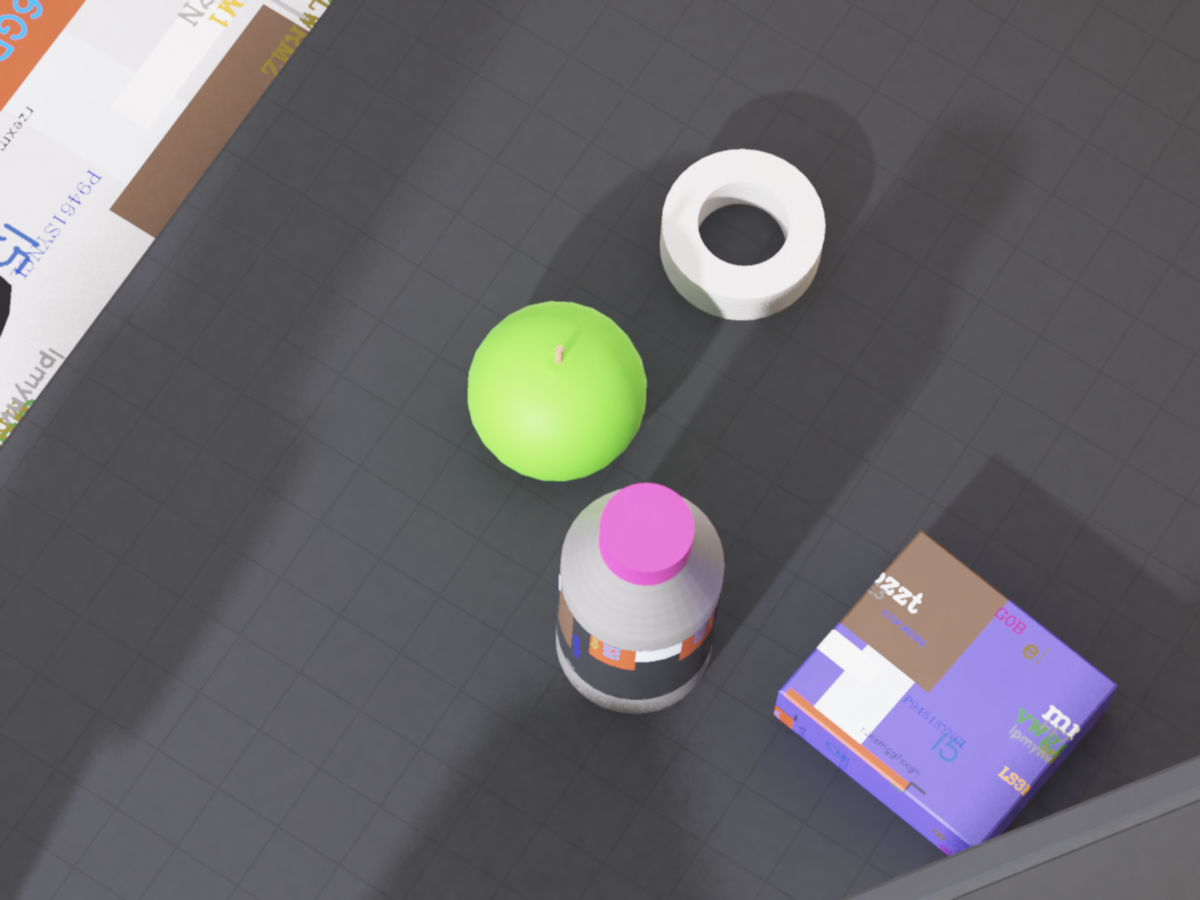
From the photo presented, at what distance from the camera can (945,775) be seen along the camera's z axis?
157.6 cm

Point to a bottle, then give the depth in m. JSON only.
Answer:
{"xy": [638, 598], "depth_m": 1.527}

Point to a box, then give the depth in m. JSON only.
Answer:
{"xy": [944, 698], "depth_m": 1.586}

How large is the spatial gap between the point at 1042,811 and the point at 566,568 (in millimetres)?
188

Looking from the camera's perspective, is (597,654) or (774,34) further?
(774,34)

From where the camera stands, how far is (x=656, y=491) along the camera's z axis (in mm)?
1520

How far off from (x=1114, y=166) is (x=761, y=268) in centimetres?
13.7

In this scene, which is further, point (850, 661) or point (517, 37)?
point (517, 37)

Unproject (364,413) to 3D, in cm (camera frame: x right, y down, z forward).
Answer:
(-8.1, -1.3, 164.5)

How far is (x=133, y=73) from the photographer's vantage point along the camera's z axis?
2.409 metres

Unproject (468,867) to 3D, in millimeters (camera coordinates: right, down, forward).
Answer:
(-44, 138, 1588)

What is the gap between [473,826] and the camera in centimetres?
159.3

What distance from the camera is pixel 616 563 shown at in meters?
1.513

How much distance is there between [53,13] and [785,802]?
94.9 cm

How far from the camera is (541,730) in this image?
160.6cm

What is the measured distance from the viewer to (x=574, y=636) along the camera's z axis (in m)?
1.567

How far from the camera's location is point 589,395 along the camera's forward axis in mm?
1593

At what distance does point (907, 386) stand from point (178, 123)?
82.3 cm
